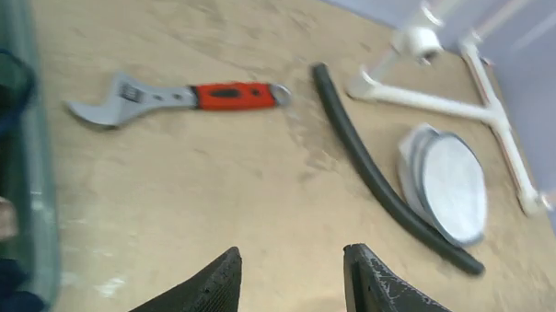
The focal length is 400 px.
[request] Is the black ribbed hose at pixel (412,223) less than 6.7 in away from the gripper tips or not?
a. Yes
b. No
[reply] b
